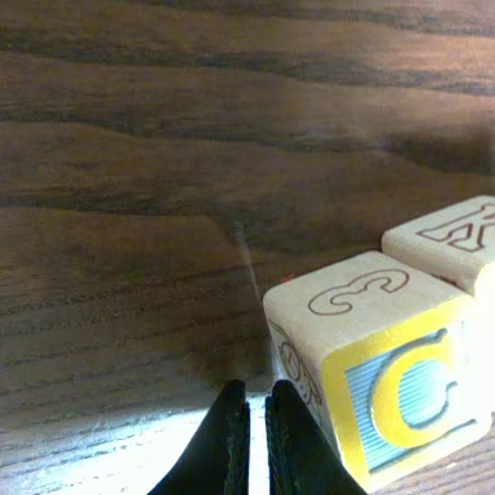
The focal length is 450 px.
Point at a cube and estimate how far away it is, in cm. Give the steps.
Pixel: (365, 316)
Opposite edges: (342, 261), (438, 458)
Apparent span = √((438 - 342)² + (458 - 261)²) = 219 px
Real span ≈ 4.0 cm
Distance from the camera = focal length × real span / apparent span = 450 × 4.0 / 219 = 8.2 cm
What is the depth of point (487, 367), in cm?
7.8
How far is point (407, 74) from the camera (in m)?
0.094
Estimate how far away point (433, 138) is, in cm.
9.9
